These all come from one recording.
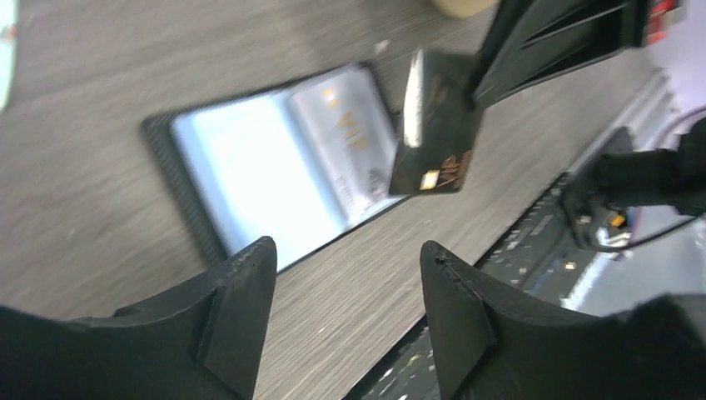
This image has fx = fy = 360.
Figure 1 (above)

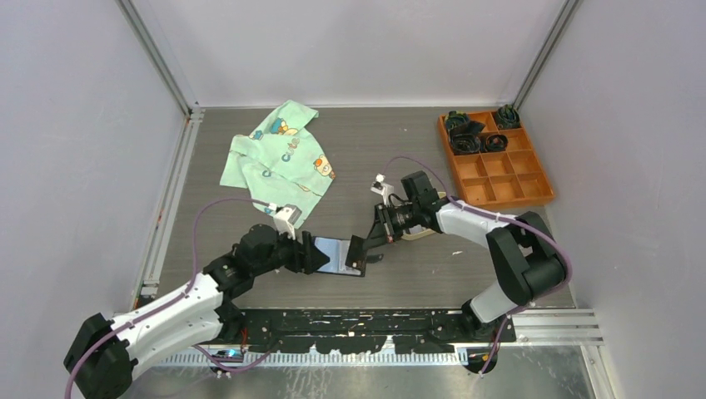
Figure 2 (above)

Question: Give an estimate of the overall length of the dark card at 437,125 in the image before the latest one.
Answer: About 80 mm.

